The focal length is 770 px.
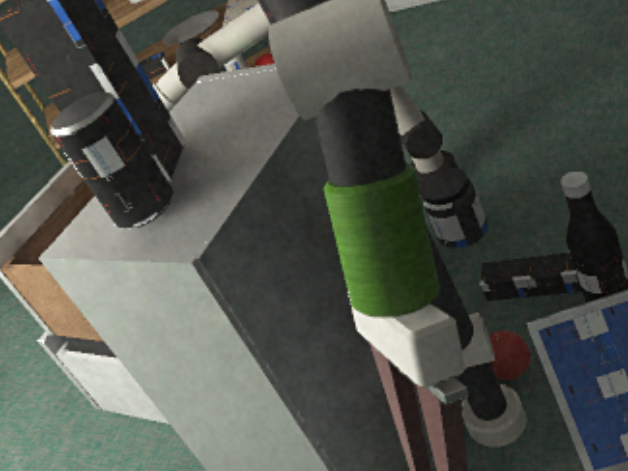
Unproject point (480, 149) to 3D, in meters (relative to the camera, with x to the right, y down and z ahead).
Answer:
(0.312, -0.164, 1.456)

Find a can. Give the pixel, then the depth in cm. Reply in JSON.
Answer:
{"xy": [113, 161], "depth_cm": 68.2}

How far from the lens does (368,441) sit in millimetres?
880

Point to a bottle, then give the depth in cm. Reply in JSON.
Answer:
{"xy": [592, 242], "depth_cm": 96.1}

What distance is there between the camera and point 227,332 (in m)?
0.705

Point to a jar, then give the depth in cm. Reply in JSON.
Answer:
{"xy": [453, 207], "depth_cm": 121.5}

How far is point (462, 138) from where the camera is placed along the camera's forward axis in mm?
1507

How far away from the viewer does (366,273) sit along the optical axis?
429mm

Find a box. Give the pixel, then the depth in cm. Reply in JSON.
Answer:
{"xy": [87, 56], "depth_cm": 69.0}

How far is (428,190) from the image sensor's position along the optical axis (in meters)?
1.238

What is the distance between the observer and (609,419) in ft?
2.878

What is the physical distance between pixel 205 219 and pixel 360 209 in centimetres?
30.3

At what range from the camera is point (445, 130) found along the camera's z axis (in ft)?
5.091

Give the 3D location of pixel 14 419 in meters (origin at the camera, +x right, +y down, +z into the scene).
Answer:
(-0.550, 0.336, 1.408)

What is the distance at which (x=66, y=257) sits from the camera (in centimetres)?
74.2
